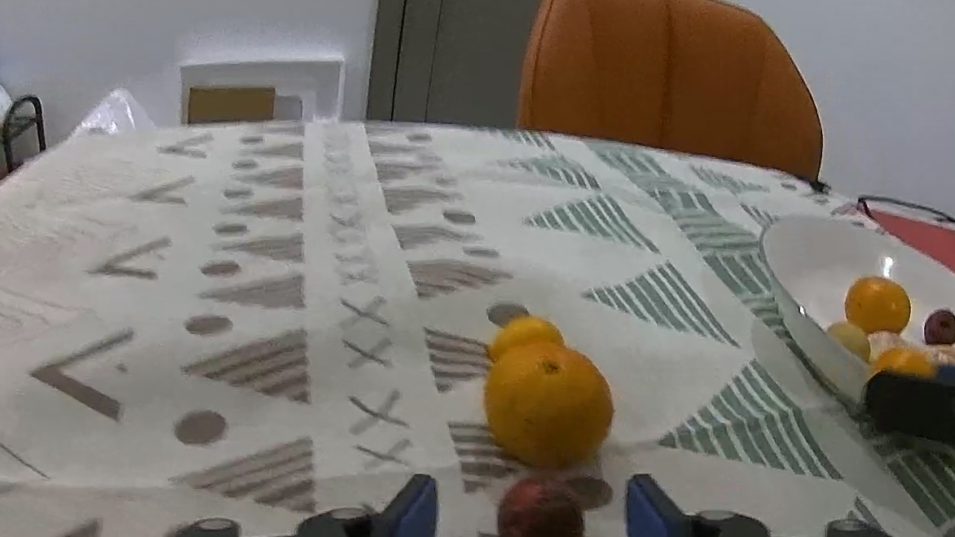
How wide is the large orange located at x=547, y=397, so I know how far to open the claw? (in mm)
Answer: roughly 42 mm
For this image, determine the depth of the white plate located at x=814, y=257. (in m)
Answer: roughly 0.337 m
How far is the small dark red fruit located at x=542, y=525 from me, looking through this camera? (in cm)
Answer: roughly 16.0 cm
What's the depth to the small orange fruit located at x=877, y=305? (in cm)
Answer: roughly 29.2 cm
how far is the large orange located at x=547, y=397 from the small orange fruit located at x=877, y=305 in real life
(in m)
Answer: roughly 0.213 m
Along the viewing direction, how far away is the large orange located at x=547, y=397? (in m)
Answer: roughly 0.189 m
